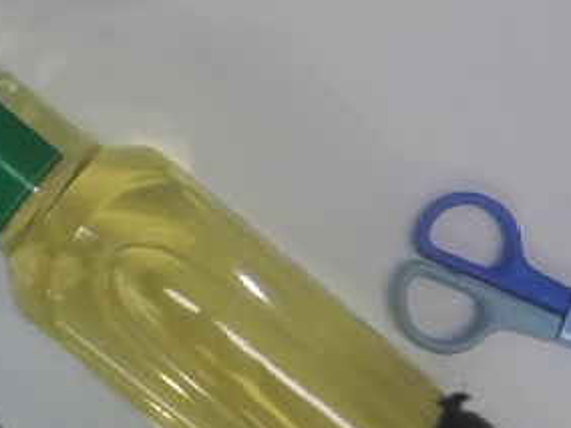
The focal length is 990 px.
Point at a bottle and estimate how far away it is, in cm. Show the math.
Location: (173, 308)
Opposite edges: (94, 373), (229, 214)
Apparent size = √((229 - 94)² + (373 - 214)²) = 209 px
Physical size ≈ 5.6 cm
Depth = focal length · physical size / apparent size = 990 · 5.6 / 209 = 26.5 cm
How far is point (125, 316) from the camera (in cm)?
25.9
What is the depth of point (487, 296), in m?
0.319
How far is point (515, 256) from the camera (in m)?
0.319
